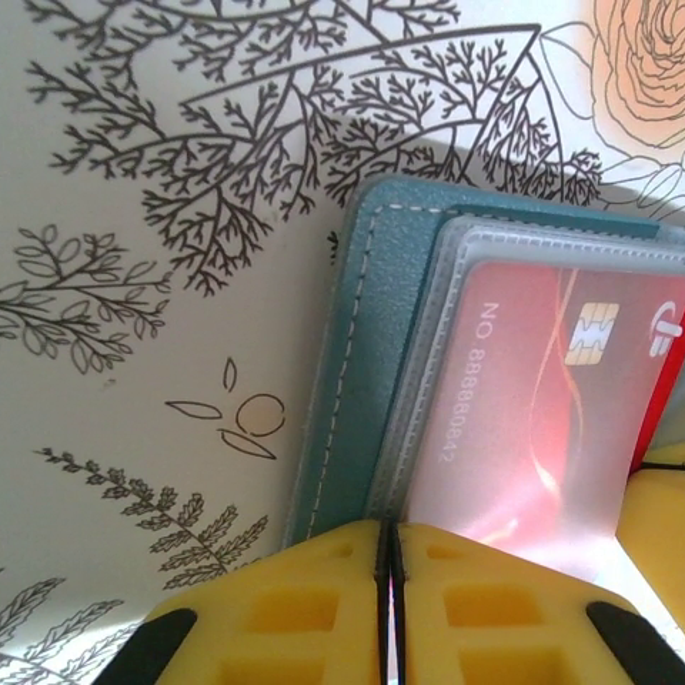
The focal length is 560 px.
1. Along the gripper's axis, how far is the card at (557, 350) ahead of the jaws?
Depth-wise, along the approach, the card at (557, 350) lies in front of the fingers by 1.1 centimeters.
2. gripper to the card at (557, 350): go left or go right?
Measured against the claw, the card at (557, 350) lies right.
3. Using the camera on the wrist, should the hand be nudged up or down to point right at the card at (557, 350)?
For pointing at the card at (557, 350), the required shift in the wrist image is up.
